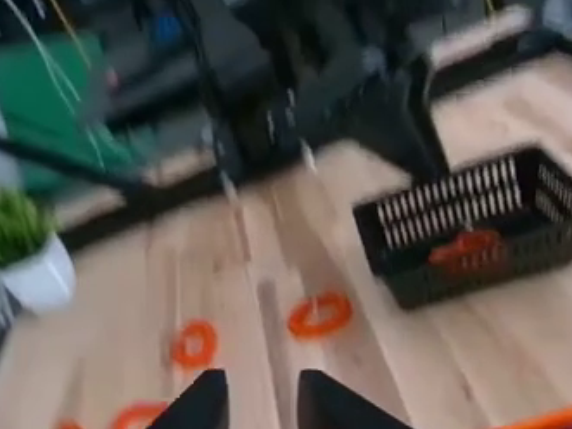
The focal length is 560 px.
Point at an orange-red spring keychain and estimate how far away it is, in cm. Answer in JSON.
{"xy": [329, 305], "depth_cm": 49.2}
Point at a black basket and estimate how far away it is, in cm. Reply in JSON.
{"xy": [512, 199], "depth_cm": 47.3}
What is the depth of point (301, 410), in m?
0.098
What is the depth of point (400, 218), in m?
0.492
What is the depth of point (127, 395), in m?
0.511
